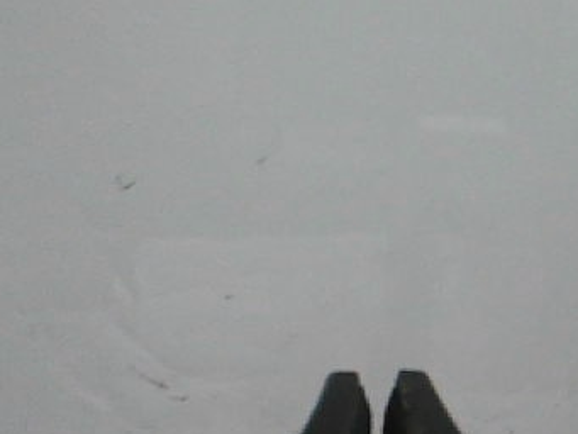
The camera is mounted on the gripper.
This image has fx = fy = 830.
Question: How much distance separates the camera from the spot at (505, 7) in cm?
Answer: The depth is 20.8 cm.

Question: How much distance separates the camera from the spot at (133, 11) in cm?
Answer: The depth is 19.0 cm.

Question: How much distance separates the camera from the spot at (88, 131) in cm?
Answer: The depth is 19.4 cm.

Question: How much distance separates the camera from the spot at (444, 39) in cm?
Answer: The depth is 20.7 cm.

